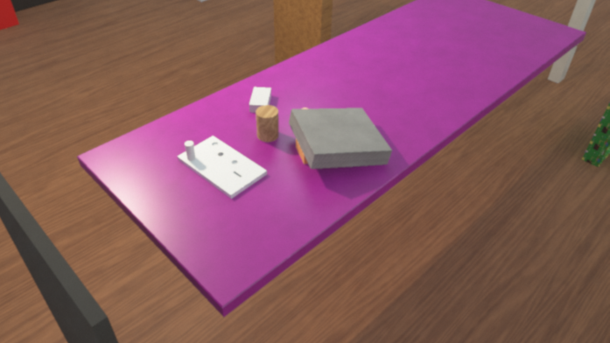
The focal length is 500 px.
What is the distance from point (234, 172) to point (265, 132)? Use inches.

5

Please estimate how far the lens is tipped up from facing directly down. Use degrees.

48

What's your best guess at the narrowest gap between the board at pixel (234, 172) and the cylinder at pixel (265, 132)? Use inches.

3

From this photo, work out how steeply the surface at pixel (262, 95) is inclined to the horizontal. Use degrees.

0

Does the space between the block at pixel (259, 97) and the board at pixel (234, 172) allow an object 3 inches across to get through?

yes

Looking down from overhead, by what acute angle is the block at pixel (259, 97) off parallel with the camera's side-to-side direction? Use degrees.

86

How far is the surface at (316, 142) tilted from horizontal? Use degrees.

10

